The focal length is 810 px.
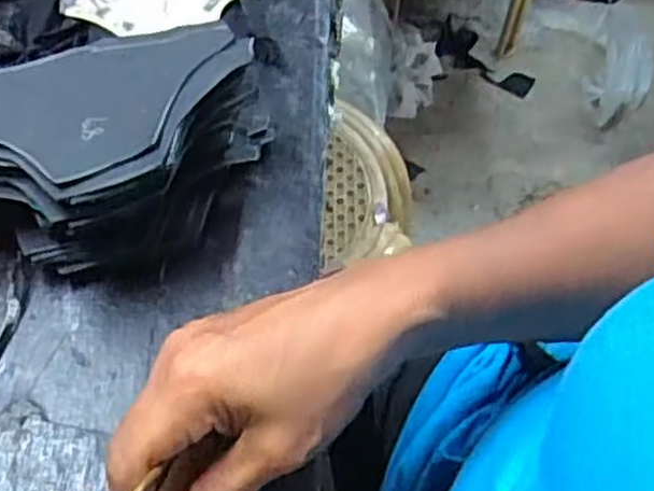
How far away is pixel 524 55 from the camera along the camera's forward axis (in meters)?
1.632

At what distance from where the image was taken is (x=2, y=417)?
1.127 feet

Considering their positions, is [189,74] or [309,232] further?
[309,232]

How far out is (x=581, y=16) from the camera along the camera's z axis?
1692 millimetres

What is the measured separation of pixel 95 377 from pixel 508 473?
0.182 metres

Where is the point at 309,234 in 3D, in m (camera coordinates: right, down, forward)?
(-0.010, -0.006, 0.413)

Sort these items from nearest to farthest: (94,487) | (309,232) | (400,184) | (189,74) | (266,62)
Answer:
1. (94,487)
2. (189,74)
3. (309,232)
4. (266,62)
5. (400,184)

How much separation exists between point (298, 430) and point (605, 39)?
1.525 m

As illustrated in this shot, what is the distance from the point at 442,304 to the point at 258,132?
0.168 m

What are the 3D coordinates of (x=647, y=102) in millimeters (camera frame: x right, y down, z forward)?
(585, -264, 1572)

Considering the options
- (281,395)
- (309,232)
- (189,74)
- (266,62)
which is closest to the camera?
(281,395)

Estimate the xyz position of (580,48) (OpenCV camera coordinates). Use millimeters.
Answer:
(485, -382, 1634)

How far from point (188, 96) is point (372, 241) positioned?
45.8 centimetres

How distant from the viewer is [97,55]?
380 millimetres

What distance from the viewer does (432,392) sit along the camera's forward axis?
0.437 metres

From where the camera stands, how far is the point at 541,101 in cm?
157.0

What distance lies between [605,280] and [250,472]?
170 mm

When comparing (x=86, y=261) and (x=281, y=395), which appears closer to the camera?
(x=281, y=395)

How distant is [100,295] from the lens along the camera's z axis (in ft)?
1.262

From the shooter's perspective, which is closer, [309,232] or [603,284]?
[603,284]

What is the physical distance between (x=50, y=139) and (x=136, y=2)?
0.629 feet

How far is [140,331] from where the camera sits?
0.375 metres

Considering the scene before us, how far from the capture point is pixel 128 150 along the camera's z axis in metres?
0.343
